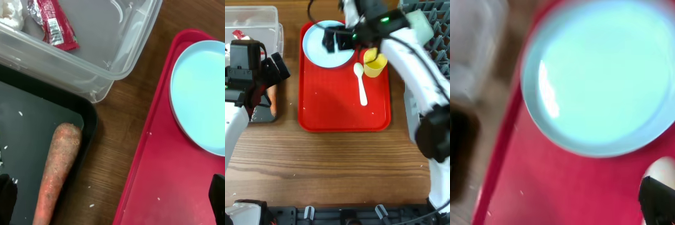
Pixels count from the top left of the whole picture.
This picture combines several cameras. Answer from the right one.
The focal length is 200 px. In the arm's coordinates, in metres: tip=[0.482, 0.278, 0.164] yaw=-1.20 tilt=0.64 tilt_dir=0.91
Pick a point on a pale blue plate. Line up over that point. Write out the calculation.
Pale blue plate: at (611, 74)
Spot straight below the gripper: (589, 156)
Offset right in the picture ~ 0.025 m
Offset up in the picture ~ 0.094 m
Picture right, in the arm's axes = (cos(yaw), sin(yaw)) = (cos(-1.20), sin(-1.20)) = (0.362, -0.932)
Picture up, in the arm's axes = (-sin(yaw), cos(yaw)) = (0.932, 0.362)
Move = offset right * picture right + offset up * picture up = 0.025 * (0.362, -0.932) + 0.094 * (0.932, 0.362) = (0.097, 0.011) m
Goal = tip + move = (0.482, 0.278) + (0.097, 0.011) = (0.579, 0.289) m
Length of the move = sqrt(0.097**2 + 0.011**2) = 0.098 m
Lined up already (within 0.02 m)? 0.098 >= 0.02, so no
